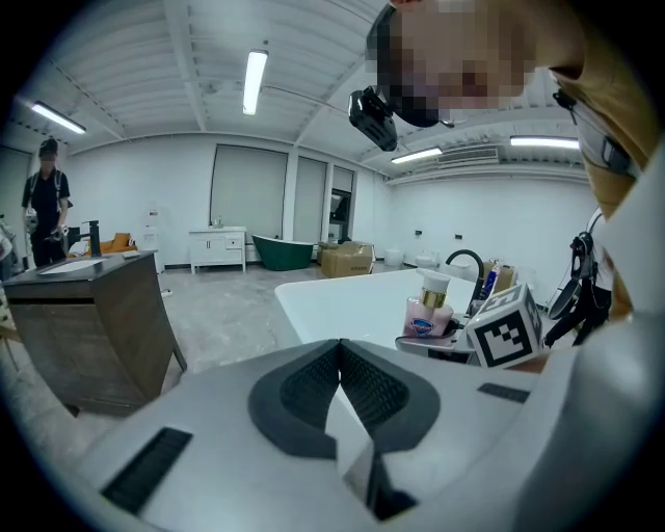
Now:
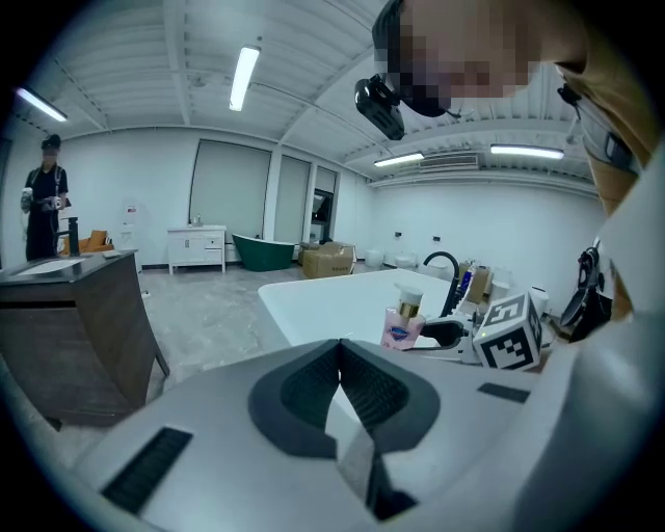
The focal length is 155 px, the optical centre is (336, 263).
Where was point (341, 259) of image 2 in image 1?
[360, 258]
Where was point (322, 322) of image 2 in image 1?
[337, 323]
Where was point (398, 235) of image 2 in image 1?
[418, 233]
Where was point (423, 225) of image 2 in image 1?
[444, 223]
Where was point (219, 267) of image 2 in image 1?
[240, 267]
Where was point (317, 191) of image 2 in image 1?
[335, 191]
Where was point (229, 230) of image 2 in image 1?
[249, 231]
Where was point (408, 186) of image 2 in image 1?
[428, 182]
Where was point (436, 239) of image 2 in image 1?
[458, 237]
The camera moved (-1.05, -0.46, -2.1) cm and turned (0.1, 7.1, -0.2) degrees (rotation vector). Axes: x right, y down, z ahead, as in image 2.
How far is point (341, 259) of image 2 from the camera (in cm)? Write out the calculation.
Match in image 1: (360, 258)
Lens distortion: small
Corrected for the turn = (360, 258) rotated by (-0.1, -7.1, 0.2) degrees = (341, 258)
Disparity in y = 258 - 259 = -1 px, too small to triangulate
Depth by eye ≈ 281.4 cm
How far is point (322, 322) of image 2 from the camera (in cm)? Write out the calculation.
Match in image 1: (337, 323)
Lens distortion: small
Corrected for the turn = (337, 323) rotated by (-0.1, -7.1, 0.2) degrees = (317, 324)
Disparity in x = 317 - 322 = -5 px, too small to triangulate
Depth by eye ≈ 57.8 cm
